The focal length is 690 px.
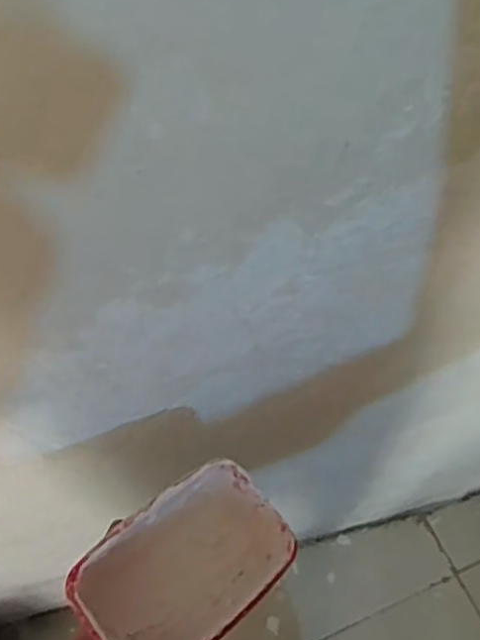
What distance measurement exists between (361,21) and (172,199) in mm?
130

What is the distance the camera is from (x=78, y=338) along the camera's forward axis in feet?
1.565

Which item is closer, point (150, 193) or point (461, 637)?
point (150, 193)

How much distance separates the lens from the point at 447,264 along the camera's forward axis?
1.802 feet

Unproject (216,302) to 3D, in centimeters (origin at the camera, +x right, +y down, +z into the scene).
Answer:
(-1.7, -1.2, 49.3)

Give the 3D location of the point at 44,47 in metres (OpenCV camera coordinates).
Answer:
(-0.078, -0.108, 0.274)

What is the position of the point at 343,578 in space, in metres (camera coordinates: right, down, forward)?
(0.229, 0.572, 1.544)

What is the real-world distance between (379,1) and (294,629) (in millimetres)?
1403

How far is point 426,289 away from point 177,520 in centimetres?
27.7

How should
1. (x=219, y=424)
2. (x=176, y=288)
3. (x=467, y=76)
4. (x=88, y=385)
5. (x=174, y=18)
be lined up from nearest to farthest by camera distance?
(x=174, y=18) → (x=467, y=76) → (x=176, y=288) → (x=88, y=385) → (x=219, y=424)

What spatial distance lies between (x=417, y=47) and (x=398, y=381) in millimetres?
504

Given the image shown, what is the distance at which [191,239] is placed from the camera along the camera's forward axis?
416 mm

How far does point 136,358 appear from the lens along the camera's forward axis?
0.523m

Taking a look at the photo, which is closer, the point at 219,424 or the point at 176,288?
the point at 176,288

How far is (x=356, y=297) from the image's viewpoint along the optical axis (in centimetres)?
55.2

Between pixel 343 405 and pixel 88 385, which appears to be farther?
pixel 343 405

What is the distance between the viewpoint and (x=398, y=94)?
355mm

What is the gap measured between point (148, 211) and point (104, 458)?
1.318 feet

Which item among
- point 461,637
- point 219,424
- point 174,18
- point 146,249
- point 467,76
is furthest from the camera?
point 461,637

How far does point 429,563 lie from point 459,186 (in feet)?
4.247

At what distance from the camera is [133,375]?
1.834 feet

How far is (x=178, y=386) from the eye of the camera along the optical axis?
0.617 m

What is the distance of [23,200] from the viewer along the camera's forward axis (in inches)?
13.62
